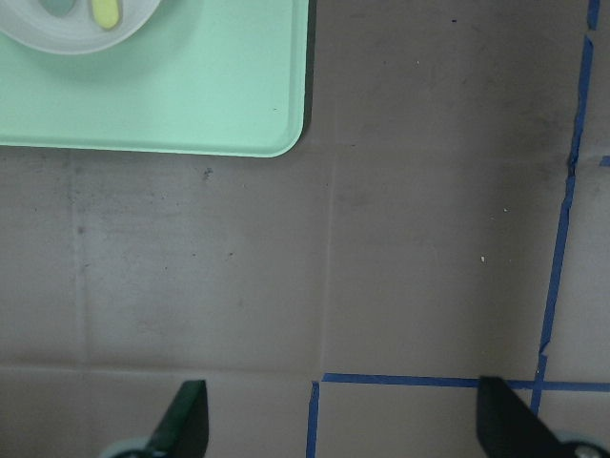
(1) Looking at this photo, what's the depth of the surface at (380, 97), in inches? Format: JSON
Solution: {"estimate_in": 16.4}
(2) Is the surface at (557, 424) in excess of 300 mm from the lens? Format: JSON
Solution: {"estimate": true}
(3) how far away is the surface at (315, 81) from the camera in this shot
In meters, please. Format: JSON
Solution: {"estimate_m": 0.413}
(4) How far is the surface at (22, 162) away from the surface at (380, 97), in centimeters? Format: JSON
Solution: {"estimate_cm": 35.2}
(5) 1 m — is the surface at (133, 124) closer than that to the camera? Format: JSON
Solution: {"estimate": true}
